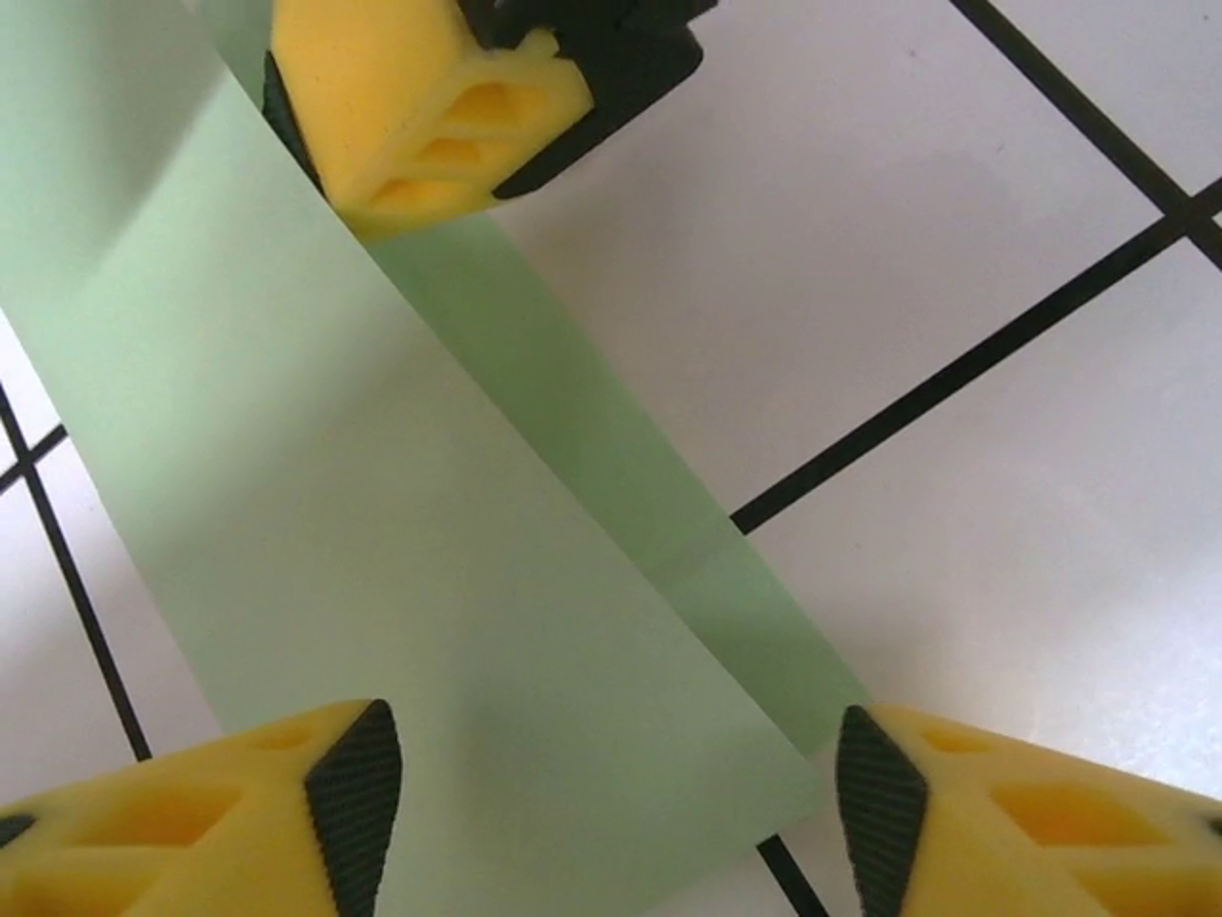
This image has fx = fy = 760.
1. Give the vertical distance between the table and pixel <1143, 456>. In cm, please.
0.0 centimetres
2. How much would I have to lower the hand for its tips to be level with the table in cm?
2.7 centimetres
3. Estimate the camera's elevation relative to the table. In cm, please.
12.0 centimetres
